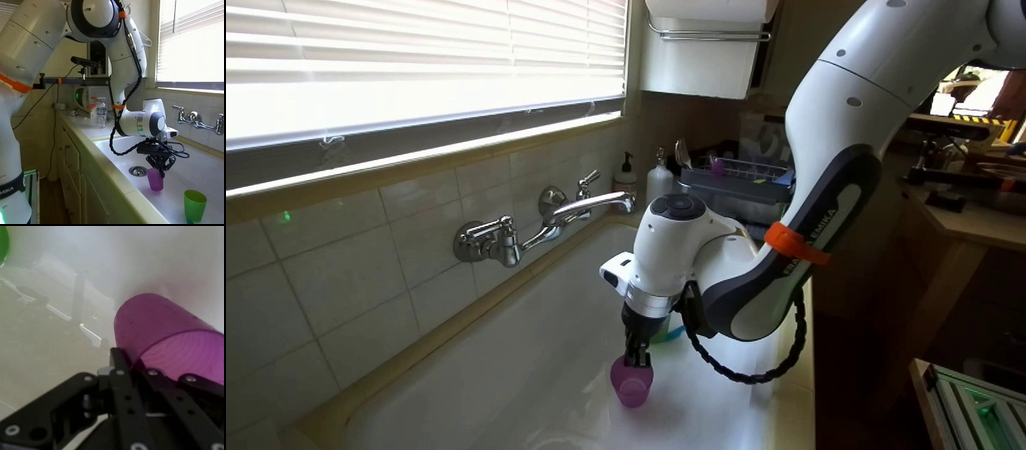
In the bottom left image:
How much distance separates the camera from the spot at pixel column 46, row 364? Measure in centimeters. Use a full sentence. The spot at pixel column 46, row 364 lies at roughly 27.2 centimeters from the camera.
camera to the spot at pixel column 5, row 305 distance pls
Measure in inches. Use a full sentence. The camera is separated from the spot at pixel column 5, row 305 by 9.5 inches.
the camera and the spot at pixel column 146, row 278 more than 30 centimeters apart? no
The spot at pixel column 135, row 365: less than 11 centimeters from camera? no
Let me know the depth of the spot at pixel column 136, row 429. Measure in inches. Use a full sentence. The spot at pixel column 136, row 429 is at a depth of 3.1 inches.
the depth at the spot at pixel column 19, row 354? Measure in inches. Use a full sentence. The depth of the spot at pixel column 19, row 354 is 10.5 inches.
